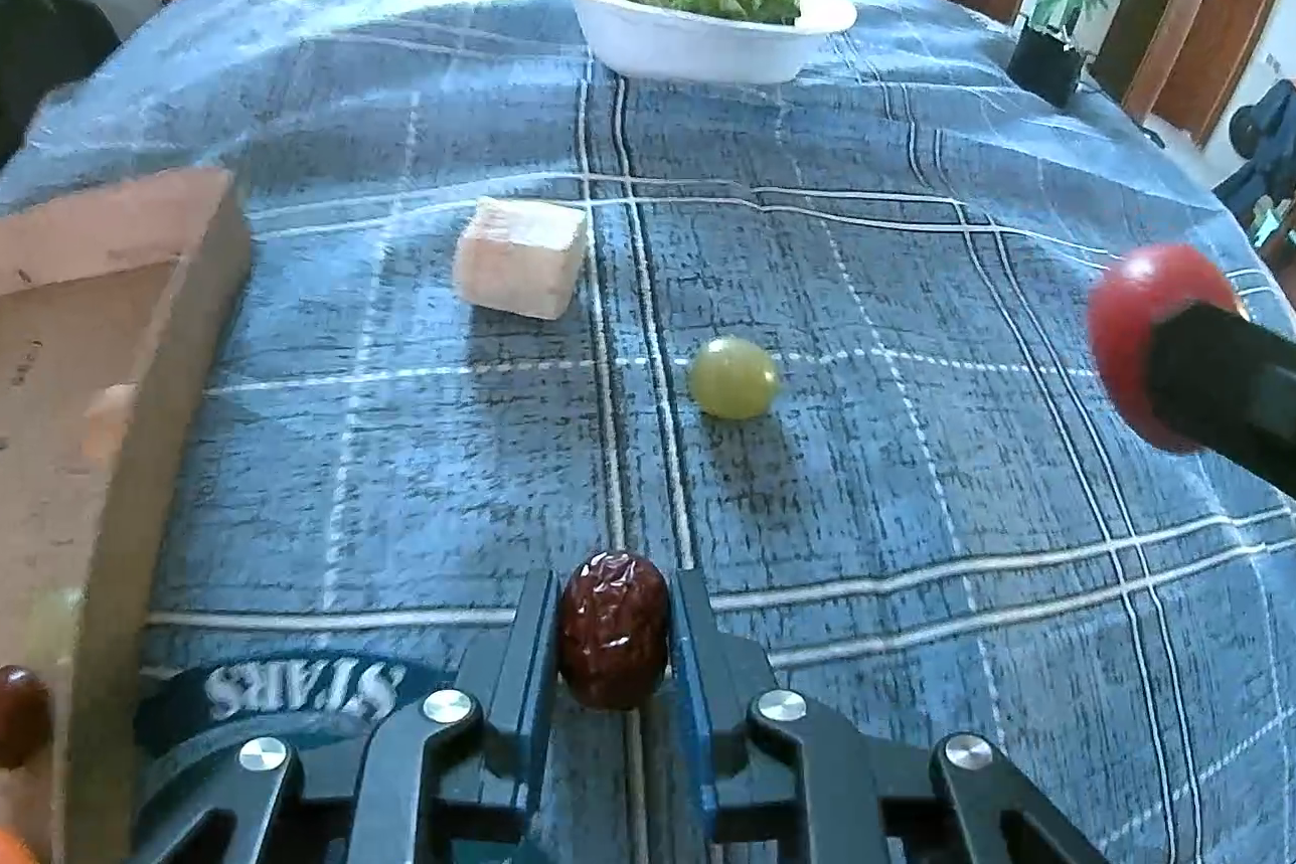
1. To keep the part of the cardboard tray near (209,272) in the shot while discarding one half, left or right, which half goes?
right
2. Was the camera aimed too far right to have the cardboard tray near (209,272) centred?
yes
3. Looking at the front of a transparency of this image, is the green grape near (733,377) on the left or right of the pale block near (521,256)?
right
